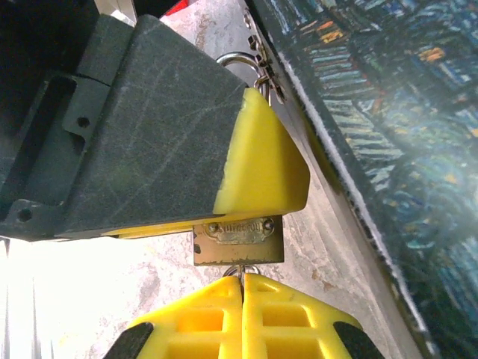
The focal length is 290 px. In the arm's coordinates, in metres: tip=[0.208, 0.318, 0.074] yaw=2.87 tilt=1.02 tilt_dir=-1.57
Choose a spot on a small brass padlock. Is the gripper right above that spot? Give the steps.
Small brass padlock: at (239, 241)
Going straight down, the gripper lands at: (291, 308)
Offset right in the picture ≈ 0.003 m
Offset up in the picture ≈ 0.013 m
Picture right, in the arm's axes = (cos(yaw), sin(yaw)) = (cos(2.87), sin(2.87)) = (-0.963, 0.268)
Picture up, in the arm's axes = (-sin(yaw), cos(yaw)) = (-0.268, -0.963)
Move = offset right × picture right + offset up × picture up = 0.003 × (-0.963, 0.268) + 0.013 × (-0.268, -0.963) = (-0.006, -0.012) m
New position = tip + move = (0.208, 0.318) + (-0.006, -0.012) = (0.202, 0.306) m
Length of the move = √((-0.006)² + (-0.012)²) = 0.013 m
Lined up (within 0.02 m)? 0.013 < 0.02, so yes
